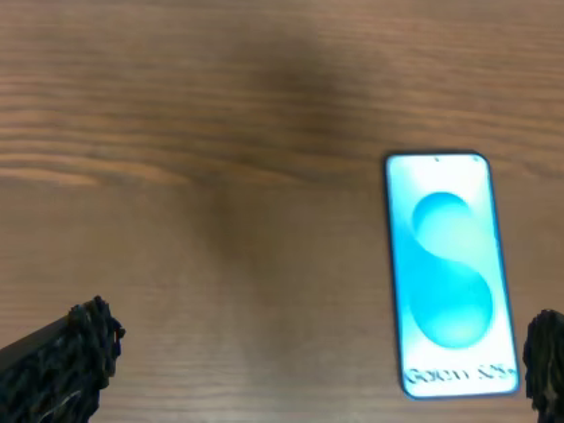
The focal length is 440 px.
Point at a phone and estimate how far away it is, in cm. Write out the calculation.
Position in the image: (454, 314)
Endpoints: (441, 154), (461, 395)
Size in pixels = √((461 - 441)² + (395 - 154)²) = 242 px
Physical size ≈ 15.5 cm
Depth = focal length × physical size / size in pixels = 440 × 15.5 / 242 = 28.2 cm
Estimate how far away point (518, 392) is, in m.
0.275
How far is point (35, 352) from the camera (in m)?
0.073
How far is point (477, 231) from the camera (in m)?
0.294
